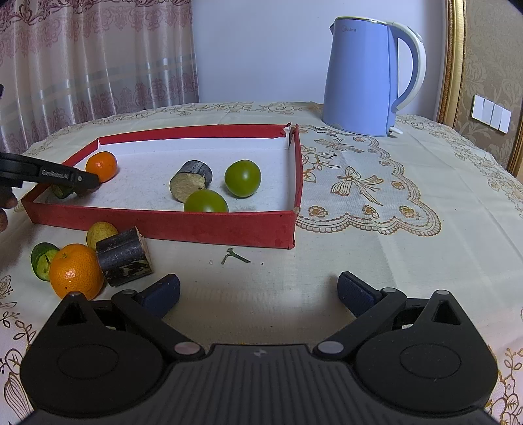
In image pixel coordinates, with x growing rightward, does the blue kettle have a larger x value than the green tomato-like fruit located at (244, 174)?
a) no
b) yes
b)
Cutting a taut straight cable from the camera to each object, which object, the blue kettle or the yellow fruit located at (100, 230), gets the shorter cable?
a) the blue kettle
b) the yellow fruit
b)
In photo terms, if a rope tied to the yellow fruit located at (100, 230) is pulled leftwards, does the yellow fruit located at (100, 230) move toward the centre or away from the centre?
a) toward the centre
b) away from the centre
b)
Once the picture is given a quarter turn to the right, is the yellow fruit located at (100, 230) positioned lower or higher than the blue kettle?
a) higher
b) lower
a)
